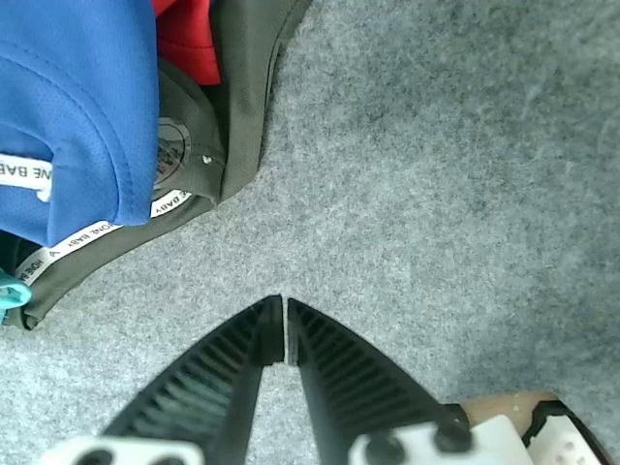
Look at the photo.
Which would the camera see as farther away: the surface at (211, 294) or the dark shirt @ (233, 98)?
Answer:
the surface at (211, 294)
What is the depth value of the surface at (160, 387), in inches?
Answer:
around 3.5 inches
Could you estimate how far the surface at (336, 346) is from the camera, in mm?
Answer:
around 106 millimetres
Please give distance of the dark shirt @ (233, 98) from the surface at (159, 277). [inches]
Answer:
around 4.1 inches
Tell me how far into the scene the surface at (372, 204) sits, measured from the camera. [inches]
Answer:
around 8.4 inches
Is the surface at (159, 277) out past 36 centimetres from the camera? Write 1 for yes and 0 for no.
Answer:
0
